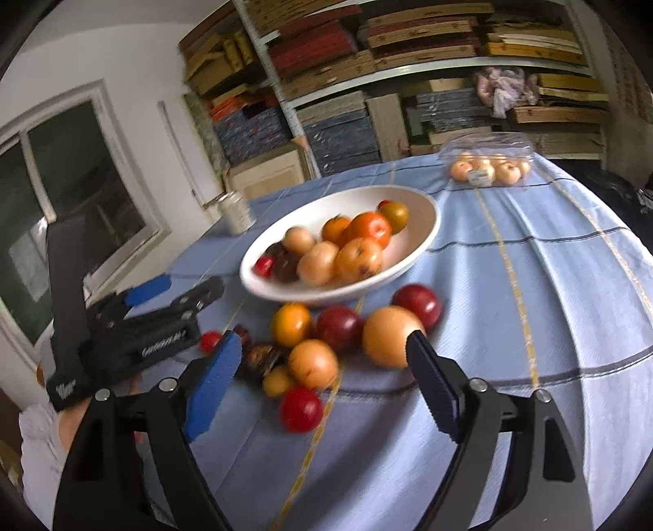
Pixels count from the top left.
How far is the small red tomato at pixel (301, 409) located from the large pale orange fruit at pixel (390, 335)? Straight line: 7.7 centimetres.
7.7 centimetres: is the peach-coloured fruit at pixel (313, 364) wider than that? No
